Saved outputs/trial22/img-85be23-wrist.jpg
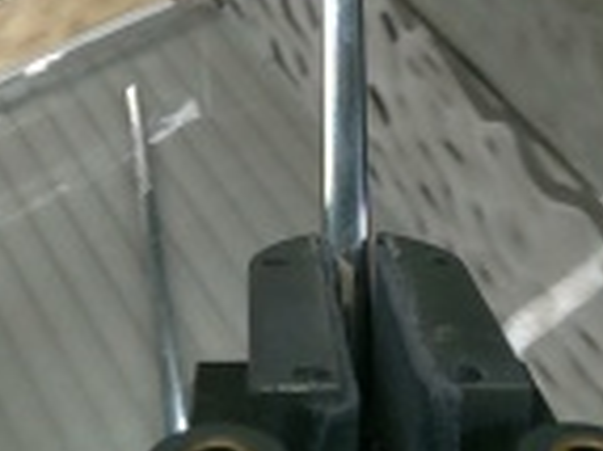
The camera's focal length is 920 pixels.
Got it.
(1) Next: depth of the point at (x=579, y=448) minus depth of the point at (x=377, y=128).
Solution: around -17.5 cm
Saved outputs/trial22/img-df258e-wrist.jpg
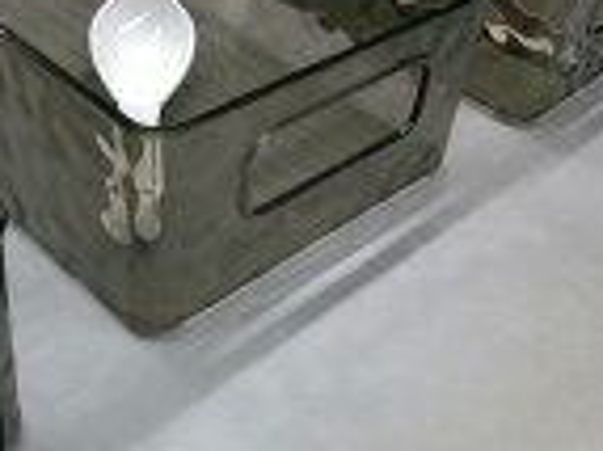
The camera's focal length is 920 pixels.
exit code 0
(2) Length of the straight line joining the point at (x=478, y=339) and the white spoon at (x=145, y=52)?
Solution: around 17.6 cm
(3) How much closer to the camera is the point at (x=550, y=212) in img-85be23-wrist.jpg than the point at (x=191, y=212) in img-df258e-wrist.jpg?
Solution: 5.5 cm
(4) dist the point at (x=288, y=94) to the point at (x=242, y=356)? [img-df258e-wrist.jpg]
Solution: around 8.0 cm
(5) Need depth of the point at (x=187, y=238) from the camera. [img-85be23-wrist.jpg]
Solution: around 25.7 cm
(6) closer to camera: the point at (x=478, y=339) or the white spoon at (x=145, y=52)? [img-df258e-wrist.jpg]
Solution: the point at (x=478, y=339)
